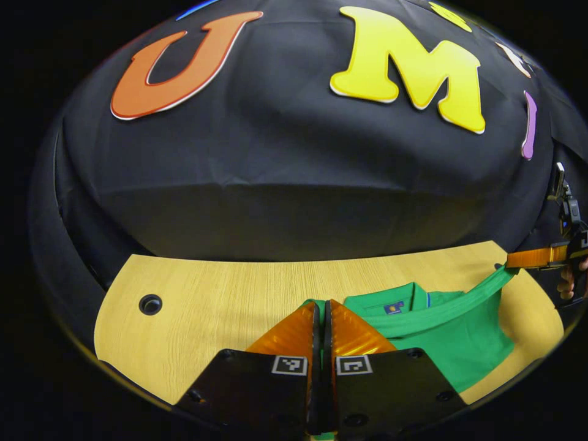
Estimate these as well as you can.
Which of the point at (247, 250) and the collar seen at (391, 302) is at the greater distance from the camera?
=> the point at (247, 250)
What is the distance between the camera and the wooden table seen at (211, 301)? No need to be exact.
=> approx. 27 centimeters
How much distance lies between the collar seen at (391, 302) and the point at (247, 250), point to point? No need to be exact.
=> approx. 27 centimeters
Work out how far the wooden table seen at (211, 301) is from the point at (402, 181). No need to be exact.
=> approx. 38 centimeters
